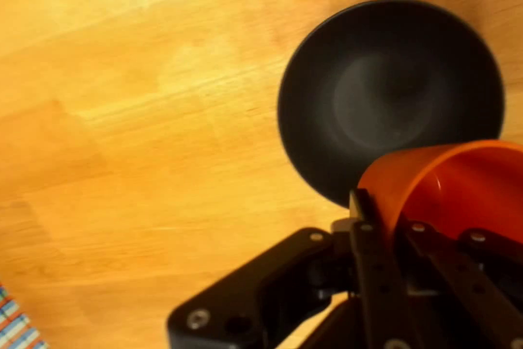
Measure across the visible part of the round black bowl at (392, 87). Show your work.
Actual size ≈ 16.6 cm
Edges: (281, 137), (484, 44)
Apparent size = √((484 − 281)² + (137 − 44)²) = 223 px
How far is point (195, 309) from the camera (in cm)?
8.7
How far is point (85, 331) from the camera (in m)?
0.584
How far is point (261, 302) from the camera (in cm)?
9.2
